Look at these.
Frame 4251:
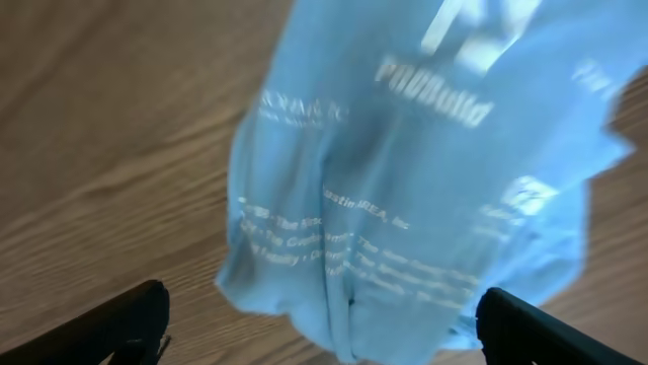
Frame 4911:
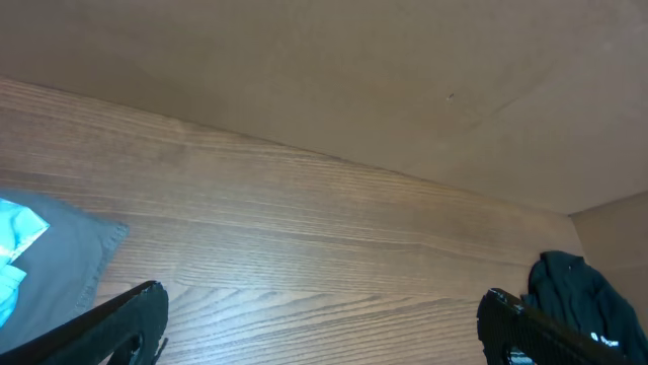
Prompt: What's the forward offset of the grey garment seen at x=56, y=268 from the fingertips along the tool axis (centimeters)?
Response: 17.8cm

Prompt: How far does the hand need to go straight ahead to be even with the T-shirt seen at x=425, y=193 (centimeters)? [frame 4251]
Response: 7.1cm

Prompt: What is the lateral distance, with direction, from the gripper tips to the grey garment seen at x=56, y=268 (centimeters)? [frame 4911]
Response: 26.3cm to the left

